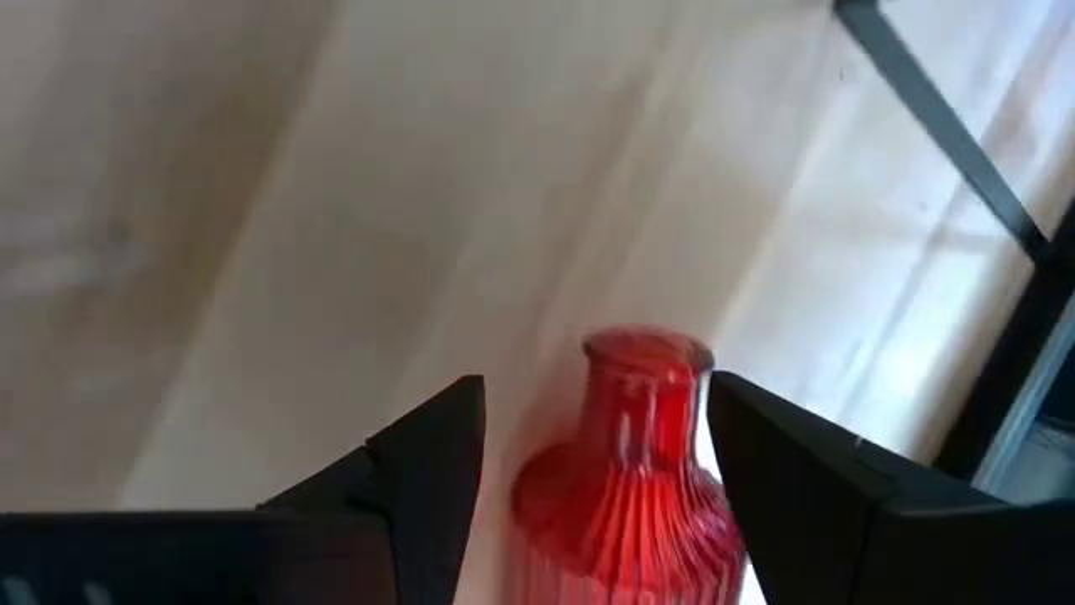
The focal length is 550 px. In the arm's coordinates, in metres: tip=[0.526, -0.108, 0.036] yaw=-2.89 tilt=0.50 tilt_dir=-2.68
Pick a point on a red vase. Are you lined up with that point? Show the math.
Red vase: at (625, 535)
Spot straight below the gripper: (522, 341)
Offset right in the picture ≈ 0.006 m
Offset up in the picture ≈ -0.034 m
Picture right, in the arm's axes = (cos(yaw), sin(yaw)) = (cos(-2.89), sin(-2.89)) = (-0.969, -0.249)
Picture up, in the arm's axes = (-sin(yaw), cos(yaw)) = (0.249, -0.969)
Move = offset right × picture right + offset up × picture up = 0.006 × (-0.969, -0.249) + (-0.034) × (0.249, -0.969) = (-0.014, 0.031) m
New position = tip + move = (0.526, -0.108) + (-0.014, 0.031) = (0.512, -0.077) m
Length of the move = √((-0.014)² + 0.031²) = 0.034 m
Lined up (within 0.02 m)? 0.034 ≥ 0.02, so no
